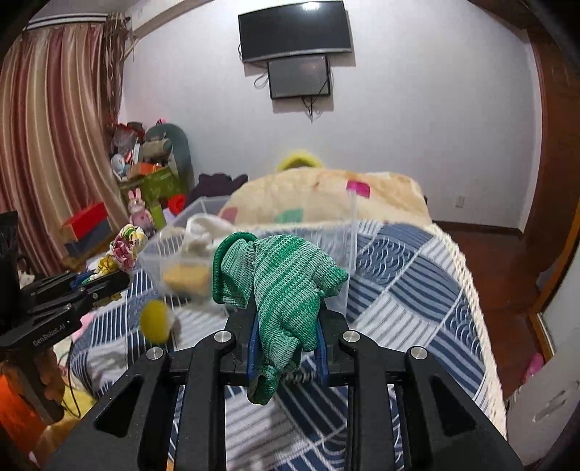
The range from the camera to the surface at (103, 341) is 0.217 meters.
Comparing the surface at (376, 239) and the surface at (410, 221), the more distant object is the surface at (410, 221).
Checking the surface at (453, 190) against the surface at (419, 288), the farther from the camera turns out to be the surface at (453, 190).
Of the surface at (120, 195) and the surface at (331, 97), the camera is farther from the surface at (120, 195).
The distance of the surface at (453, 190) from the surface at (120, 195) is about 2.635 meters.
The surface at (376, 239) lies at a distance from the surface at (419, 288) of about 0.103 meters.
